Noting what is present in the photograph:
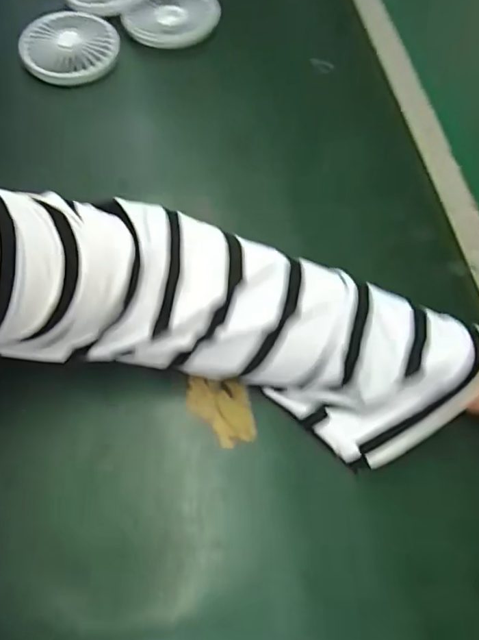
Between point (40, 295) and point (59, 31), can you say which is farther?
point (59, 31)

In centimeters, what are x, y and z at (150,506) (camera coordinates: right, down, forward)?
(-5.6, 11.5, 28.7)

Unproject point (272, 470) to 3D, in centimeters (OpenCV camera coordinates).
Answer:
(1.7, 9.8, 31.7)

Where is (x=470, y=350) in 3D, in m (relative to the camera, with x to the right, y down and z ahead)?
(0.131, 0.021, 0.320)

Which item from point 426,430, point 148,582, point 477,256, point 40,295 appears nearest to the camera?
point 40,295

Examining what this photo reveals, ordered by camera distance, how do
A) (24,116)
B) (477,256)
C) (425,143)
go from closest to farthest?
(477,256) → (425,143) → (24,116)

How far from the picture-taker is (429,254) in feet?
1.34

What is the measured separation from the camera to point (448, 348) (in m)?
0.32

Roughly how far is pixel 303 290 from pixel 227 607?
18.8cm

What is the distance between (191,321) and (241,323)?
1.13 inches

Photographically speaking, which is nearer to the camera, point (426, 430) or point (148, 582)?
point (148, 582)

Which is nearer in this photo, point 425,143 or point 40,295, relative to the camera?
point 40,295

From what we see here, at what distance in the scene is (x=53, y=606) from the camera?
0.25 metres

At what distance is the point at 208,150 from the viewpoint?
62.7 cm

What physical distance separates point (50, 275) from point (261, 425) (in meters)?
0.17

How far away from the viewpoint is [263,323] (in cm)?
29.3

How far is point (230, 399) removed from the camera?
0.33m

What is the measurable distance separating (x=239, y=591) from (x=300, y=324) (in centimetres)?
15.8

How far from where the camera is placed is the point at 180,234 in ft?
0.97

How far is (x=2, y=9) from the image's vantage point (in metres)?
0.53

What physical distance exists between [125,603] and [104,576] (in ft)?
0.06

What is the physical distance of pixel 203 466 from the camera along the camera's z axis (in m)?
0.31

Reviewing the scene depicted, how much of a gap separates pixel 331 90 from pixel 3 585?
19.19 inches
